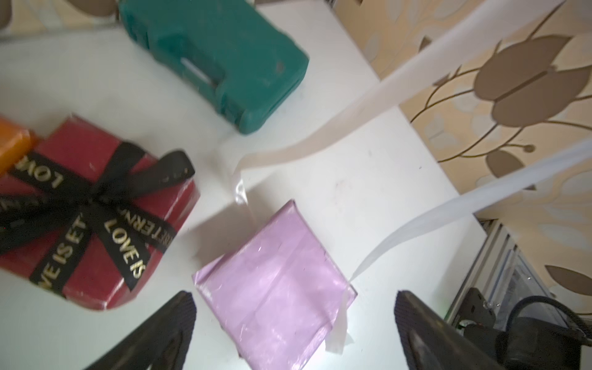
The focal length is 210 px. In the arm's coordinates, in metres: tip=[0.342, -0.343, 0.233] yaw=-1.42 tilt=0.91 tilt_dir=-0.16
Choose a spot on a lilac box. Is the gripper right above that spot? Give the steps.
Lilac box: at (272, 288)
Going straight down, the gripper lands at: (246, 286)
Offset right in the image ≈ 0.029 m
Offset up in the image ≈ -0.002 m
Image right, in the arm's axes = (cos(yaw), sin(yaw)) = (cos(-1.42), sin(-1.42)) = (0.150, -0.989)
Image up, in the arm's axes = (-sin(yaw), cos(yaw)) = (0.989, 0.150)
Move = offset right × image right + offset up × image up = 0.029 × (0.150, -0.989) + (-0.002) × (0.989, 0.150) = (0.002, -0.029) m
Target = tip + move = (0.342, -0.343) + (0.002, -0.029) = (0.344, -0.372) m
Distance to move = √(0.002² + (-0.029)²) = 0.029 m
Lined up (within 0.02 m)? 0.029 ≥ 0.02, so no
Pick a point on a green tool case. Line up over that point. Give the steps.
Green tool case: at (214, 35)
Going straight down, the gripper lands at: (246, 286)
Offset right in the image ≈ -0.076 m
Offset up in the image ≈ 0.333 m
Image right, in the arm's axes = (cos(yaw), sin(yaw)) = (cos(-1.42), sin(-1.42)) = (0.150, -0.989)
Image up, in the arm's axes = (-sin(yaw), cos(yaw)) = (0.989, 0.150)
Move = offset right × image right + offset up × image up = -0.076 × (0.150, -0.989) + 0.333 × (0.989, 0.150) = (0.318, 0.125) m
Target = tip + move = (0.342, -0.343) + (0.318, 0.125) = (0.660, -0.218) m
Distance to move = √(0.318² + 0.125²) = 0.342 m
Lined up already (within 0.02 m)? 0.342 ≥ 0.02, so no
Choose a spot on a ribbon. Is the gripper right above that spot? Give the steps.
Ribbon: at (85, 207)
Going straight down, the gripper lands at: (246, 286)
Offset right in the image ≈ -0.146 m
Offset up in the image ≈ 0.063 m
Image right, in the arm's axes = (cos(yaw), sin(yaw)) = (cos(-1.42), sin(-1.42)) = (0.150, -0.989)
Image up, in the arm's axes = (-sin(yaw), cos(yaw)) = (0.989, 0.150)
Move = offset right × image right + offset up × image up = -0.146 × (0.150, -0.989) + 0.063 × (0.989, 0.150) = (0.040, 0.154) m
Target = tip + move = (0.342, -0.343) + (0.040, 0.154) = (0.382, -0.189) m
Distance to move = √(0.040² + 0.154²) = 0.159 m
Lined up (within 0.02 m)? 0.159 ≥ 0.02, so no
